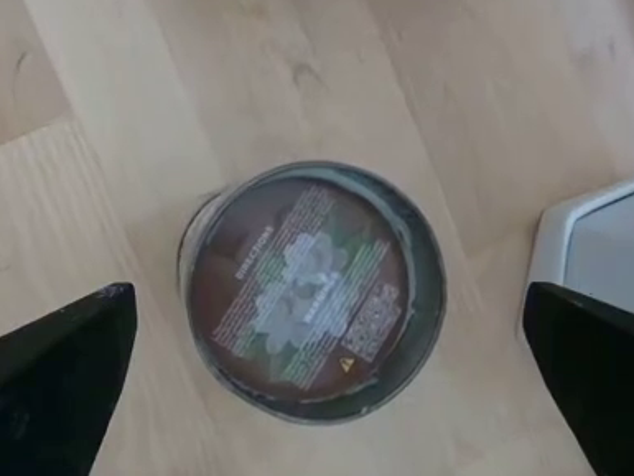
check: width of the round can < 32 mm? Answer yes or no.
no

